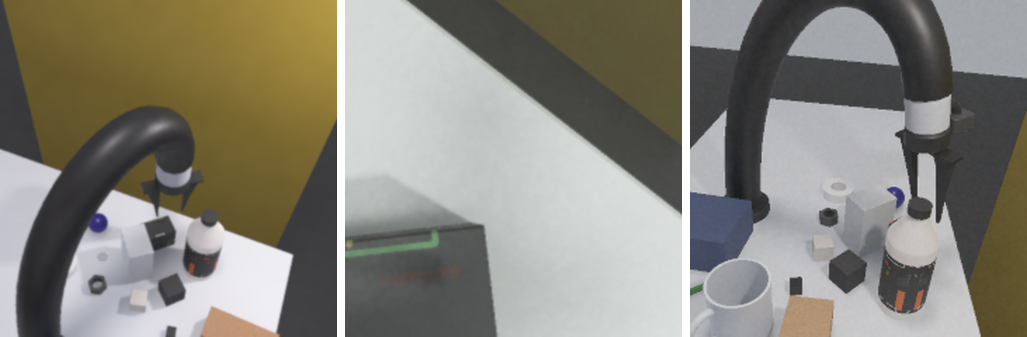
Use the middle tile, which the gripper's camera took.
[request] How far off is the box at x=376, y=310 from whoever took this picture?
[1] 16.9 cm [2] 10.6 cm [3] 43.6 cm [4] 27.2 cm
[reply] 1
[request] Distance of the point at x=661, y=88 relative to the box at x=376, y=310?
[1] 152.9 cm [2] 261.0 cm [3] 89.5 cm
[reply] 3
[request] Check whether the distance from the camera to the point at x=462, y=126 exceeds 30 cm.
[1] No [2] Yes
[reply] 1
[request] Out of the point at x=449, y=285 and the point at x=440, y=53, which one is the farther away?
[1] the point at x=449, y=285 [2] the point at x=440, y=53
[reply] 2
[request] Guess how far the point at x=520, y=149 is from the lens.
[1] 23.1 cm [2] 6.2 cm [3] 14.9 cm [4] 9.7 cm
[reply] 1
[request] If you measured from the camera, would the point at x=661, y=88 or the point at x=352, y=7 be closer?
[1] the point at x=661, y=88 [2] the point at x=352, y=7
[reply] 2
